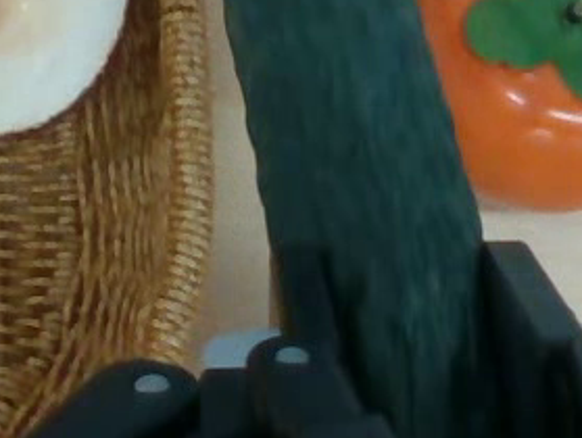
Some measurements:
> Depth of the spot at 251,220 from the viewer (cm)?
Estimated at 35.7 cm.
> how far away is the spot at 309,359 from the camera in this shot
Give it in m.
It's 0.150 m away.
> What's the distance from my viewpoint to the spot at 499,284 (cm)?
The depth is 18.0 cm.
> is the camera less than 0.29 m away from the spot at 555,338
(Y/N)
Y.
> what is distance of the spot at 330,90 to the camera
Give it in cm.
18.8 cm, roughly.
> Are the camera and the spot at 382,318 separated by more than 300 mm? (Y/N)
N.
